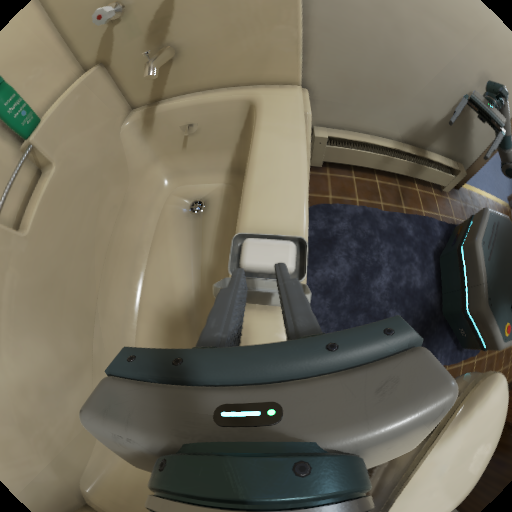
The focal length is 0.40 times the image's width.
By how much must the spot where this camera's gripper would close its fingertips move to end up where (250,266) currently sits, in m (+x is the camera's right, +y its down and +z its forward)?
(-0.013, -0.006, 0.084)

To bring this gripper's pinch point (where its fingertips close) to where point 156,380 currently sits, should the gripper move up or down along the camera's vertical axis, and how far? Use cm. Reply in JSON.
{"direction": "down", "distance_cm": 2.4}

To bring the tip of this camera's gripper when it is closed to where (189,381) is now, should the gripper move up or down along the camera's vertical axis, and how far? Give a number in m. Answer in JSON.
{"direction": "down", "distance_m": 0.022}

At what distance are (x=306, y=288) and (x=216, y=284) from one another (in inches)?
4.50

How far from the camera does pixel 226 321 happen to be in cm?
11.4

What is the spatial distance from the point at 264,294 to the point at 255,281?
7.1 centimetres

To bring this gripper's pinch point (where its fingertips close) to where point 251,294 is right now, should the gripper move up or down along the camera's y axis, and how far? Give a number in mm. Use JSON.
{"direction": "down", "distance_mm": 21}

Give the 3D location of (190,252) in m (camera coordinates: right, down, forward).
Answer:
(-0.233, -0.012, 0.706)

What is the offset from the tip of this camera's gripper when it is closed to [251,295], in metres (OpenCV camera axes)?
(-0.010, 0.022, 0.014)

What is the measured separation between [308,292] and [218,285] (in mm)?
111

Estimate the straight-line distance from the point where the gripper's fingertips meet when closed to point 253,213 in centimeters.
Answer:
16.8

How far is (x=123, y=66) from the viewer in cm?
35.3

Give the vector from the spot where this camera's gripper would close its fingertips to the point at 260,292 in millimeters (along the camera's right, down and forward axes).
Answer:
(0, 18, 12)

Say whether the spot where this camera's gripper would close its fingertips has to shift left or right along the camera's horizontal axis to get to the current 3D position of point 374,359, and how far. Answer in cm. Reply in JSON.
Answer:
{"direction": "right", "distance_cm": 3.5}

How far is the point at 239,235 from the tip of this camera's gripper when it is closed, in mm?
127

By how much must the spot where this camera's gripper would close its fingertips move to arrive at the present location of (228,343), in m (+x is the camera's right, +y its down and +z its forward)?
(-0.019, 0.024, -0.108)

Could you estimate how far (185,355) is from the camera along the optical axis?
0.072 m

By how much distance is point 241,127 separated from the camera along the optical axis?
1.912 feet

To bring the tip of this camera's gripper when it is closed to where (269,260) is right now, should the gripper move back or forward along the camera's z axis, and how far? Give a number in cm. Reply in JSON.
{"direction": "forward", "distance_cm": 8.2}

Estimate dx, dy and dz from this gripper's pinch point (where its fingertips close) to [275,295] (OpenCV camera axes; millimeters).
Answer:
(16, 22, 10)
